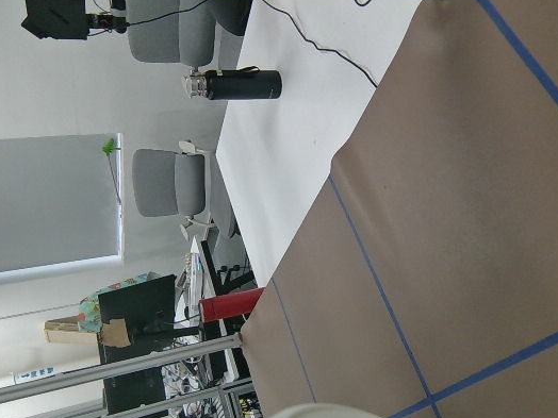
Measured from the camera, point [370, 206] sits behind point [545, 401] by 10 inches.
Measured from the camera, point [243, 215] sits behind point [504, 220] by 44 inches.
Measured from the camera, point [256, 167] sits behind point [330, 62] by 18 inches.
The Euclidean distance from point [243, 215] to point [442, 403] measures 42 inches.
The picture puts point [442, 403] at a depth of 26 inches.
